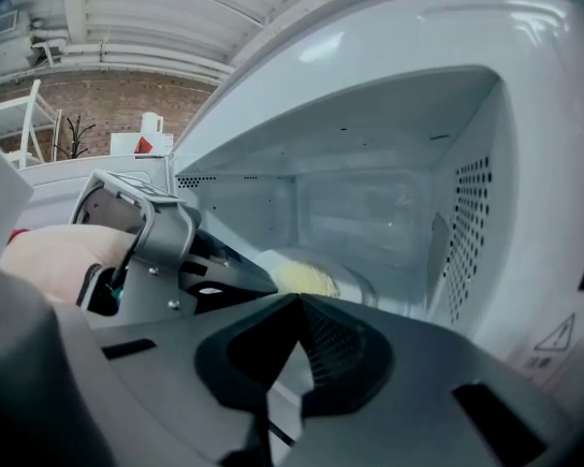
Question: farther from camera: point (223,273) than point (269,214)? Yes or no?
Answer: no

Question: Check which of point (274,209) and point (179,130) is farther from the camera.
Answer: point (179,130)

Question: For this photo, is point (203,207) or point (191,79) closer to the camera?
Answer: point (203,207)

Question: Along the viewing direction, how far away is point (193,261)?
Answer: 0.111 metres

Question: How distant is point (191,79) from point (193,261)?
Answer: 2.596 metres

